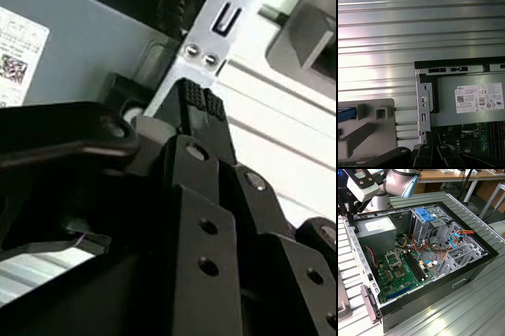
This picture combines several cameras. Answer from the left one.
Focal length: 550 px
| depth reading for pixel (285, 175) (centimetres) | 42.5 |
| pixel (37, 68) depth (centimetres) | 21.0 |
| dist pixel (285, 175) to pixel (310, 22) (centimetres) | 13.0 |
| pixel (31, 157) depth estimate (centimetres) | 9.4 |
